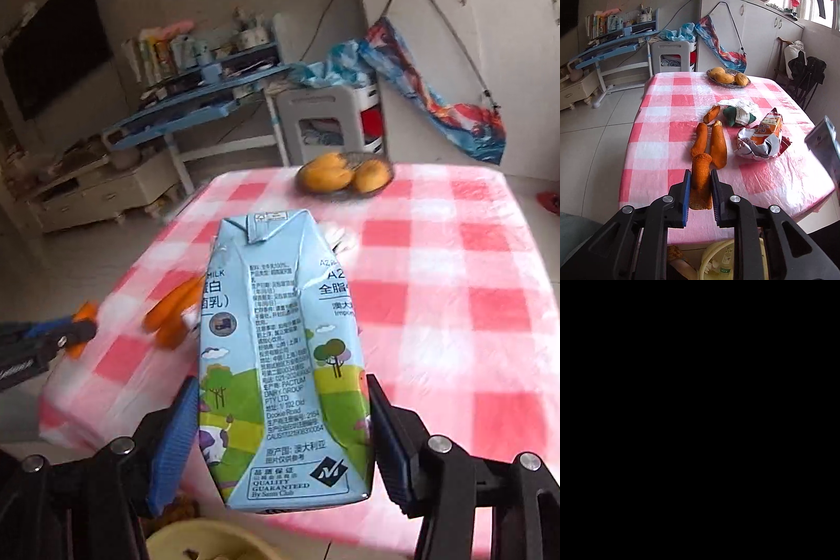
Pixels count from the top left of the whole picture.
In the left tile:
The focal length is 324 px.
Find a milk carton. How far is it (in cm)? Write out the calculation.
Pixel: (281, 360)
Endpoints: (197, 368), (362, 356)
Size in the image = sqrt((362 - 197)^2 + (368 - 356)^2) = 165 px
Actual size: about 5.9 cm
Depth = focal length * actual size / size in the image = 324 * 5.9 / 165 = 11.6 cm
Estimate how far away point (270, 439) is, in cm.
9.7
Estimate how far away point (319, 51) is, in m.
1.067
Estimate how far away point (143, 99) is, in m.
1.192
